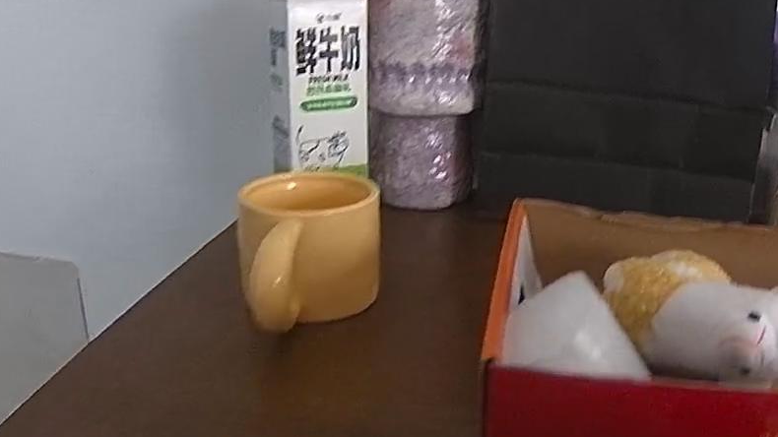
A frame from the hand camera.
Suppose the yellow mug stays put and the yellow-and-white plush toy is blown toward it. Would the yellow-and-white plush toy drift to the right in the photo?
A. yes B. no
B
Which sits closer to the frame's left border: the yellow mug or the yellow-and-white plush toy?
A. the yellow-and-white plush toy B. the yellow mug
B
Which side of the image centre has room free of the black paper bag at column 626, row 93, left or right?
A. right B. left
B
